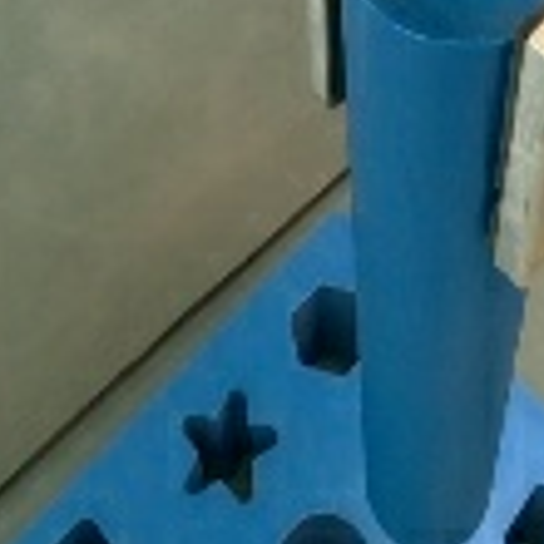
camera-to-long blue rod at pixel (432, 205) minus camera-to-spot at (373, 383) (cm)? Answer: -4.9 centimeters
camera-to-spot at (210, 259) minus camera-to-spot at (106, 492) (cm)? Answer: 9.8 centimeters
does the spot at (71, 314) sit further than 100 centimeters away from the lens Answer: nope
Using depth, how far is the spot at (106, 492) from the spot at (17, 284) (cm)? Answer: 10.5 centimeters
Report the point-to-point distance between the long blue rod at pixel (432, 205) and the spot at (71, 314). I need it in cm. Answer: 32.8 centimeters
